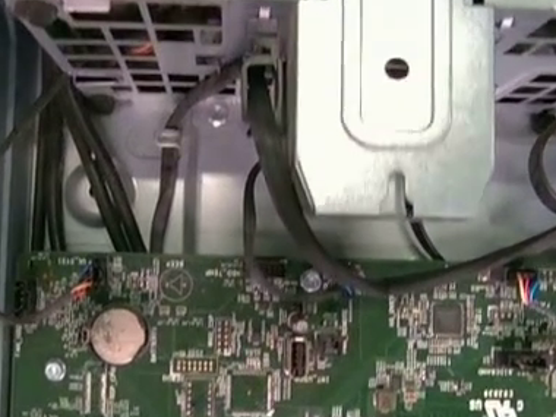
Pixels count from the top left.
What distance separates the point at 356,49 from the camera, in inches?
5.6 in
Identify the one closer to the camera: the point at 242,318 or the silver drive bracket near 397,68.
the silver drive bracket near 397,68
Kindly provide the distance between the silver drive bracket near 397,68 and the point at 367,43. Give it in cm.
0.9 cm
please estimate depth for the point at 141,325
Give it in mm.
205 mm
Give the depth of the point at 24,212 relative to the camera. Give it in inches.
8.5 in
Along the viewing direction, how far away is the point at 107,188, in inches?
8.9 in
